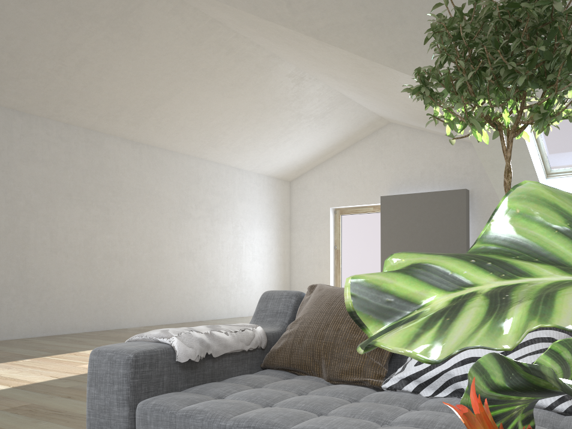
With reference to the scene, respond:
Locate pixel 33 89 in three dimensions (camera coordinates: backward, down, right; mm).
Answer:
(-6620, -1440, -2924)

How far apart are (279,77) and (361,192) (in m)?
3.41

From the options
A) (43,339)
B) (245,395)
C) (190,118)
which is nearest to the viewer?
(245,395)

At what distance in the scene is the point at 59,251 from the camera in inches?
281

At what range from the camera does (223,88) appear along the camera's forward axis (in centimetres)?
767

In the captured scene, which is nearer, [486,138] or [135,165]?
[486,138]

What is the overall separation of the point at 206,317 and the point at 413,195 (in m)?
4.22

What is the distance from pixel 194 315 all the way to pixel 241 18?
4.96 metres

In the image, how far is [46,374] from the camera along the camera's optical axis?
4174 millimetres

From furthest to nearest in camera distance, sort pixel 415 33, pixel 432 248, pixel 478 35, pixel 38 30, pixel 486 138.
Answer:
1. pixel 432 248
2. pixel 38 30
3. pixel 415 33
4. pixel 486 138
5. pixel 478 35

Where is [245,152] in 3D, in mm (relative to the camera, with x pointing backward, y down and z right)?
(-9624, -1089, -698)

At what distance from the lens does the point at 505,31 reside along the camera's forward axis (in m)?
2.04

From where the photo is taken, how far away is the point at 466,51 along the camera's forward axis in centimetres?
209

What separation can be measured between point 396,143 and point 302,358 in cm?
876

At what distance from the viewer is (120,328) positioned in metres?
7.78

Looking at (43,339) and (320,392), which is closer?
(320,392)

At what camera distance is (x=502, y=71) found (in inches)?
79.8

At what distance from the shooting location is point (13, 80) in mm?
6397

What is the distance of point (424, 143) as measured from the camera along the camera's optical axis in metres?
9.77

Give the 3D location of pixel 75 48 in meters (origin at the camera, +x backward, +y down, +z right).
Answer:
(-6.22, -1.79, -2.29)

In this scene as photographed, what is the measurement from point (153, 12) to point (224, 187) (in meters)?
4.12

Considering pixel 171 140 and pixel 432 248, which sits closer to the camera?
pixel 171 140

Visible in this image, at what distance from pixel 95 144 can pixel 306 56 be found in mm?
3214
